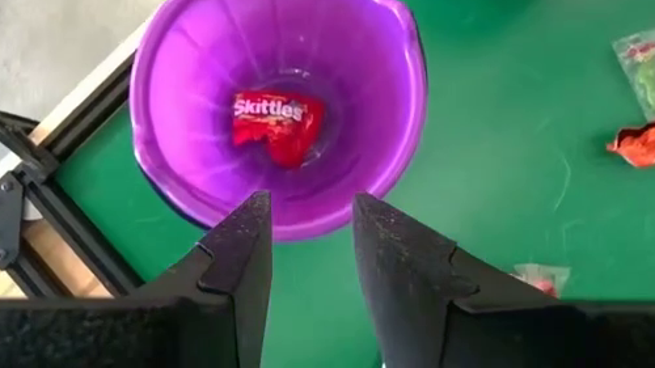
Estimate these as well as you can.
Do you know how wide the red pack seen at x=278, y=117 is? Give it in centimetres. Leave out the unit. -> 4.7
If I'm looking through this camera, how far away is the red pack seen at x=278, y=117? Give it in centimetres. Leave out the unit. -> 34.4
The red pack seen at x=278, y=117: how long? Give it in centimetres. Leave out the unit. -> 7.1
